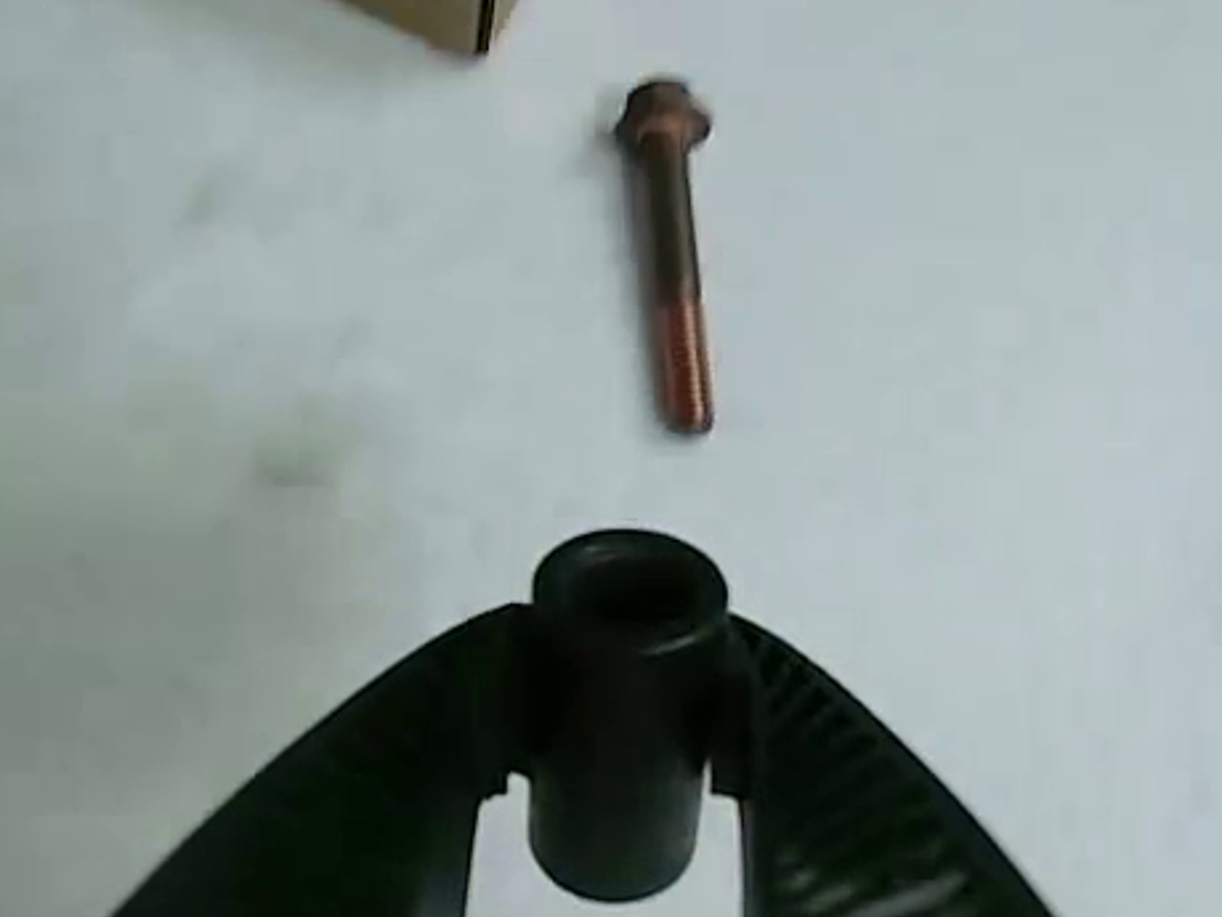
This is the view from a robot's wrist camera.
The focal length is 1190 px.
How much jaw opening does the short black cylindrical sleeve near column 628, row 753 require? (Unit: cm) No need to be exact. Approx. 2 cm.
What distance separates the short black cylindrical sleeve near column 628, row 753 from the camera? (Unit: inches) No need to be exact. Approx. 5 in.
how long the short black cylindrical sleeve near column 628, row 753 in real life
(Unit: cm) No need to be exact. Approx. 4 cm.
